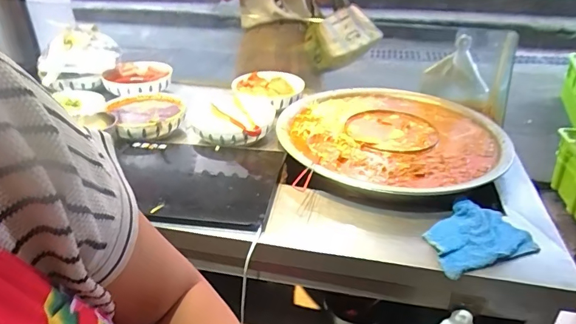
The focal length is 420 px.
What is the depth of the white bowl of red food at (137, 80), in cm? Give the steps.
Edges: (101, 81), (172, 73)
Physical size ≈ 23.5 cm
Size in the image = √((172 − 101)² + (81 − 73)²) = 71 px
Distance from the camera = focal length × physical size / size in the image = 420 × 23.5 / 71 = 139.0 cm
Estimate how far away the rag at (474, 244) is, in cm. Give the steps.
Edges: (439, 264), (530, 234)
Physical size ≈ 18.5 cm
Size in the image = √((530 − 439)² + (264 − 234)²) = 96 px
Distance from the camera = focal length × physical size / size in the image = 420 × 18.5 / 96 = 80.9 cm
